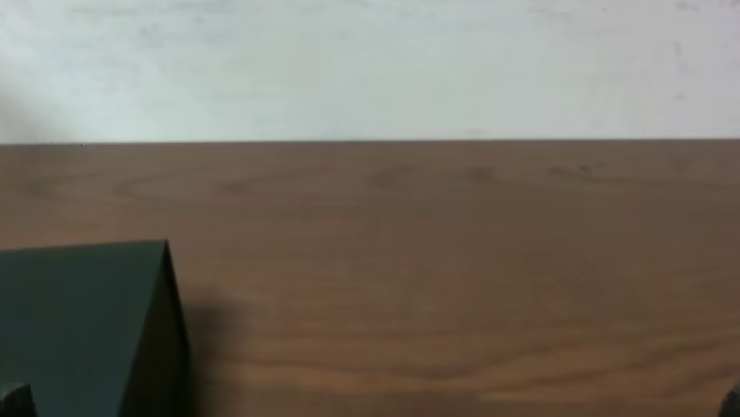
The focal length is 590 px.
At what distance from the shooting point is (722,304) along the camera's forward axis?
0.39m

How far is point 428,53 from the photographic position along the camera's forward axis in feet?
1.88

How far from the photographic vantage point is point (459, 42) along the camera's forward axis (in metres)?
0.57

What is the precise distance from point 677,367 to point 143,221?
0.40 meters

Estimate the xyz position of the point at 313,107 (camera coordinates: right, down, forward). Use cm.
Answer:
(-5.9, -10.3, 60.1)

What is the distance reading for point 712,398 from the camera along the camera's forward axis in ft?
1.05

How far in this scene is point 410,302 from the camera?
1.275 feet

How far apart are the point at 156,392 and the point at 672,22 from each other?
54.3 centimetres

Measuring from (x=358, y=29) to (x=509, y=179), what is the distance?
0.655ft

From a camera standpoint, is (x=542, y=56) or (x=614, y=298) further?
(x=542, y=56)

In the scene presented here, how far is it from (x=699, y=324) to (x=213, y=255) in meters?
0.33

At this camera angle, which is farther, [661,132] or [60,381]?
[661,132]

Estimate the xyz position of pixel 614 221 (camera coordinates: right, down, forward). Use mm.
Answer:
(191, 10, 479)

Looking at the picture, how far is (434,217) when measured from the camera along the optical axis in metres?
0.48

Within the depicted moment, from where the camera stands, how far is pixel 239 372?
0.33m

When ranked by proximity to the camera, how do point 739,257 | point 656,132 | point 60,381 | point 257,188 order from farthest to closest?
point 656,132 → point 257,188 → point 739,257 → point 60,381

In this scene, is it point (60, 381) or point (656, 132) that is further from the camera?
point (656, 132)

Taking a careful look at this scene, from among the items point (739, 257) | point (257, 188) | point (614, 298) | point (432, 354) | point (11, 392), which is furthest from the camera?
point (257, 188)

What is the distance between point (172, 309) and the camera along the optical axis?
302mm

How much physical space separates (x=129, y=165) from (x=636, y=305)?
0.46 meters

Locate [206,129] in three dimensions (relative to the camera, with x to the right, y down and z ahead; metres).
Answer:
(-0.175, -0.085, 0.613)

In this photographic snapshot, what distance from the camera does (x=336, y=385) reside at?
0.32 meters

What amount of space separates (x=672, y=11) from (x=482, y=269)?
0.32 m
